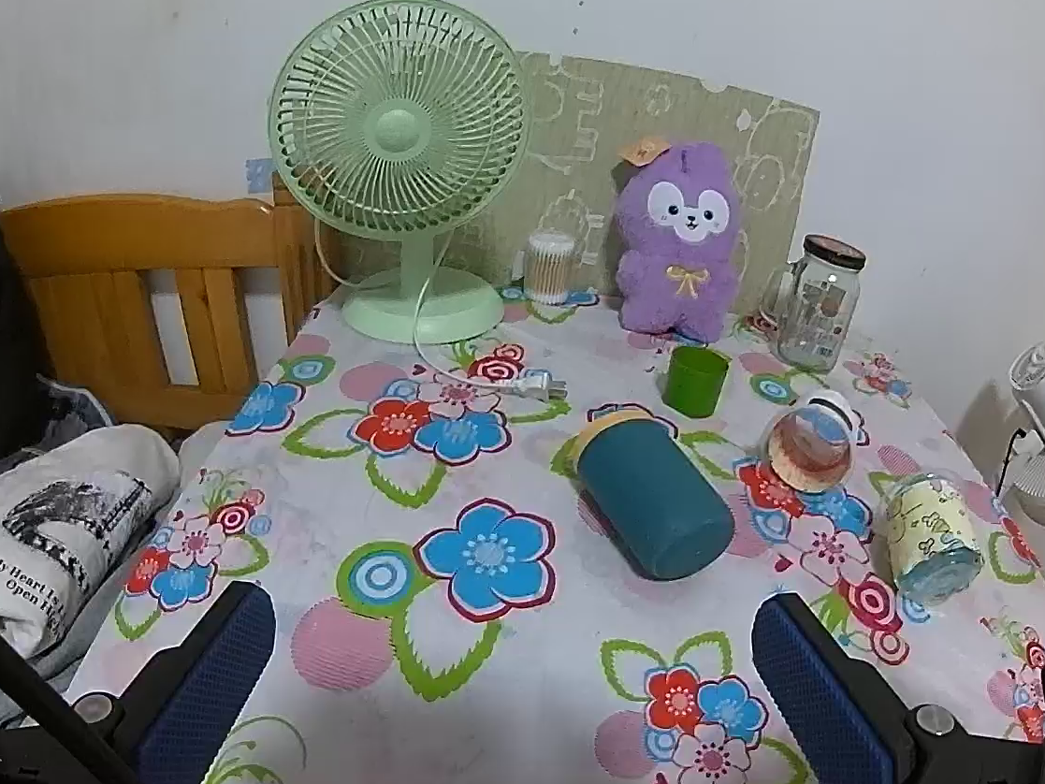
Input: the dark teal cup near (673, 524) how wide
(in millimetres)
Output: 64 millimetres
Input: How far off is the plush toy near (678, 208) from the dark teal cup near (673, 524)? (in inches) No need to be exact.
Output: 15 inches
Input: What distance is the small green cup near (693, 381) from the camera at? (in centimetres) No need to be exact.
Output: 47 centimetres
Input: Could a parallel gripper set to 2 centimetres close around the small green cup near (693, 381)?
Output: nope
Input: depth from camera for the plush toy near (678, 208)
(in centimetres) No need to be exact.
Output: 57 centimetres
